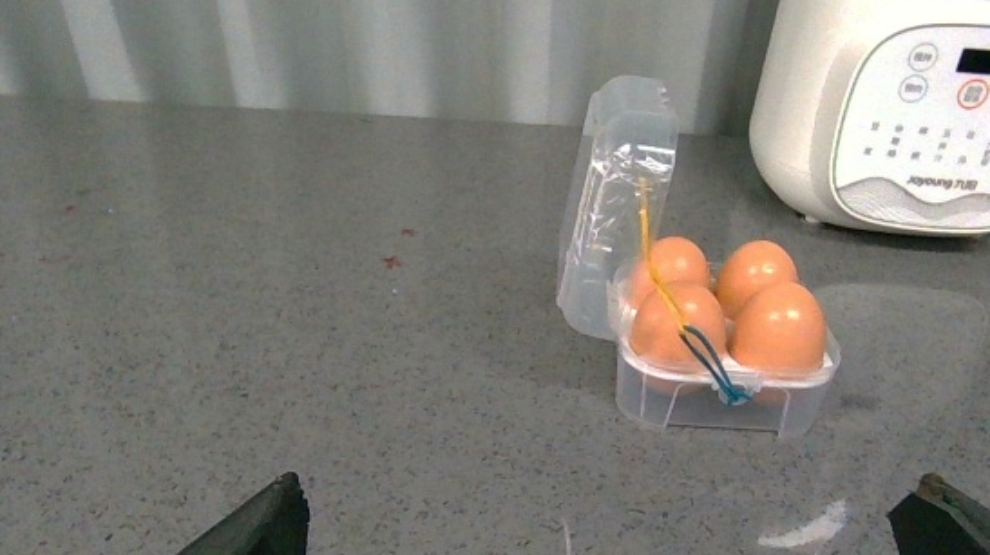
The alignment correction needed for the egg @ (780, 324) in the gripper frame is 97 mm to the right and 77 mm down.
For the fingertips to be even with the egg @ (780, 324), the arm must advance 198 mm.
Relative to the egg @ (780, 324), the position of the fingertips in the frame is lower.
